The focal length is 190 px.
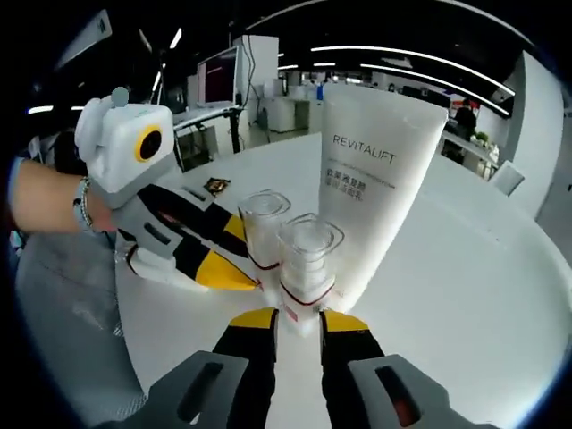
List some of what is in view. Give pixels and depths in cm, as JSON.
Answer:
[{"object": "bottle", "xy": [261, 227], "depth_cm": 10.2}]

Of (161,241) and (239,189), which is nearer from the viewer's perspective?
(161,241)

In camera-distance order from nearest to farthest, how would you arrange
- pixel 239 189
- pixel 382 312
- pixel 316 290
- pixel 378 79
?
pixel 316 290, pixel 382 312, pixel 239 189, pixel 378 79

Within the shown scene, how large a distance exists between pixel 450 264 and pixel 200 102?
1030 mm

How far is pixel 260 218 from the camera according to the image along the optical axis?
100 mm

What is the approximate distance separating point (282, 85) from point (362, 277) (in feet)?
13.57

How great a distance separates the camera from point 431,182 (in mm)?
424

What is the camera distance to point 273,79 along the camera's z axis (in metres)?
3.04

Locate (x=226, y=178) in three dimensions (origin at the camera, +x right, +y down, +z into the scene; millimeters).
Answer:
(-160, -103, 394)

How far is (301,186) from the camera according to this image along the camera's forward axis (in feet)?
1.20

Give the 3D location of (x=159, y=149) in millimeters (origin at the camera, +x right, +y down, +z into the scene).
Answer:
(-105, -56, 106)

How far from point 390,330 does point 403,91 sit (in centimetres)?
520.7

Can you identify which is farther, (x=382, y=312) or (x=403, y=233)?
(x=403, y=233)

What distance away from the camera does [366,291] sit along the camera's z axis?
0.19 m

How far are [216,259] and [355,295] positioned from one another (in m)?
0.10

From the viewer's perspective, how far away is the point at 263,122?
11.033 ft

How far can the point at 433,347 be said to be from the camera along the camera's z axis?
0.429 ft

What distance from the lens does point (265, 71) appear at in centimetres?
291.5
